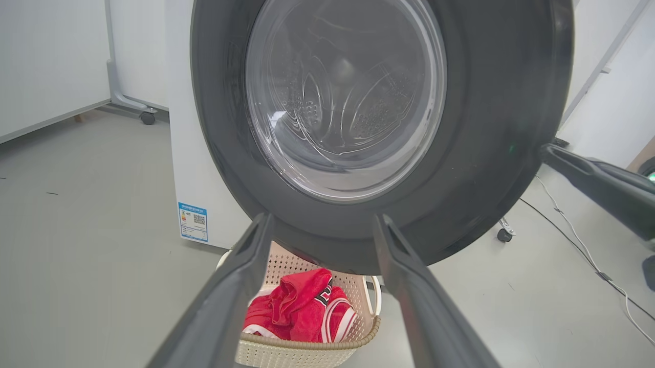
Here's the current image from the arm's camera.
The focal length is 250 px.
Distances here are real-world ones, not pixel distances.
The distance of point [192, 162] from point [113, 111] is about ninety-eight centimetres.
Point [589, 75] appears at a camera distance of eighty-three centimetres.
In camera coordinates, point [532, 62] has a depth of eighteen centimetres.
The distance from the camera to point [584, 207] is one hundred eighty-seven centimetres.
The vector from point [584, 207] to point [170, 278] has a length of two hundred sixty-eight centimetres.
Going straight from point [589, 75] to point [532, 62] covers one hundred five centimetres.
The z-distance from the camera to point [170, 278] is fifty-four centimetres.
